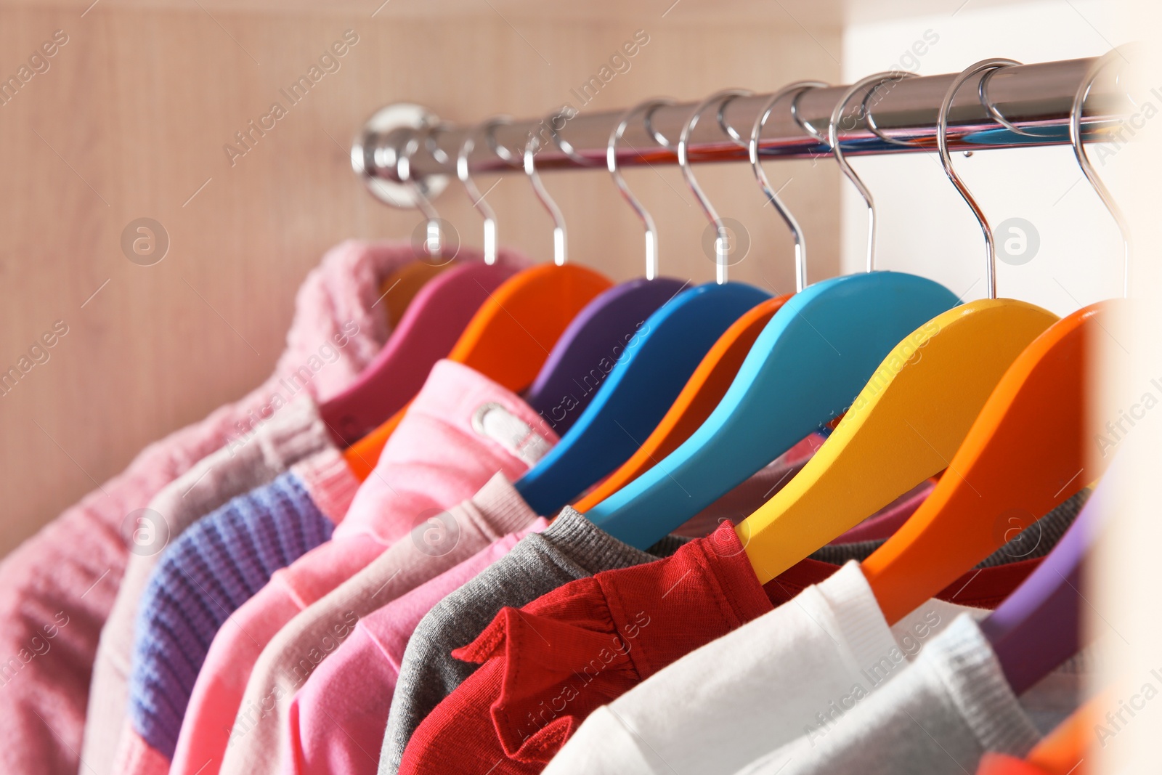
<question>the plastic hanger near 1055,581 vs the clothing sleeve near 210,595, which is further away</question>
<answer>the clothing sleeve</answer>
